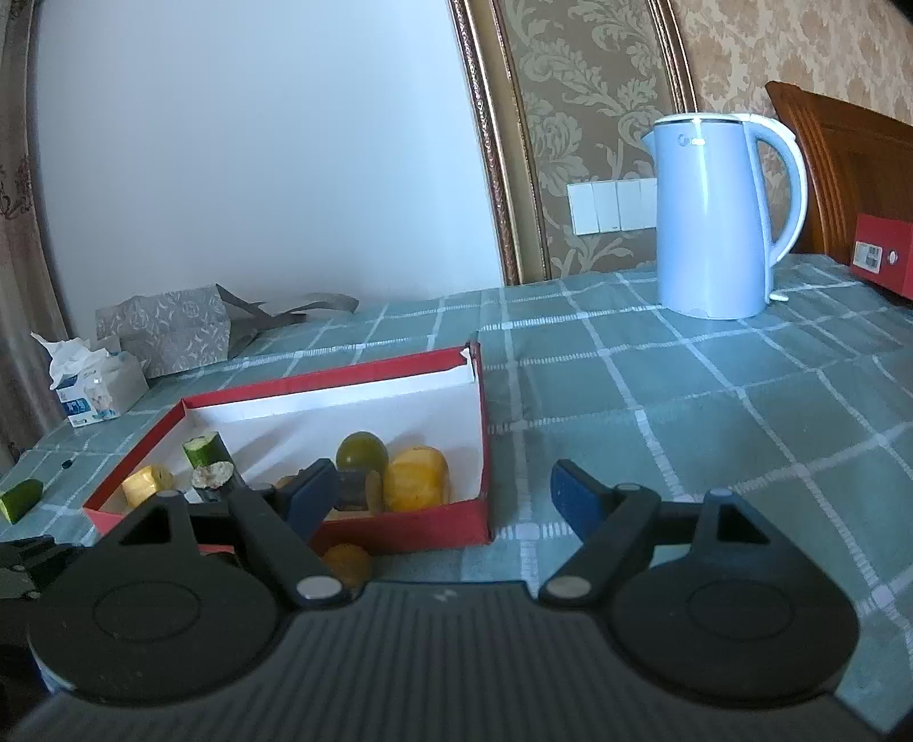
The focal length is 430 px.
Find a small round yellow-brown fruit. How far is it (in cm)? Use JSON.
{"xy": [416, 478], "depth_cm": 23.6}
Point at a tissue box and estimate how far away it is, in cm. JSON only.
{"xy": [106, 390], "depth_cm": 45.6}
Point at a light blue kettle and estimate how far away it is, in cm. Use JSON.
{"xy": [718, 253], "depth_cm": 38.6}
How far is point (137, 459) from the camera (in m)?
0.311
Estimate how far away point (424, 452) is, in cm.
25.3
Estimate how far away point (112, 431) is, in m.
0.431
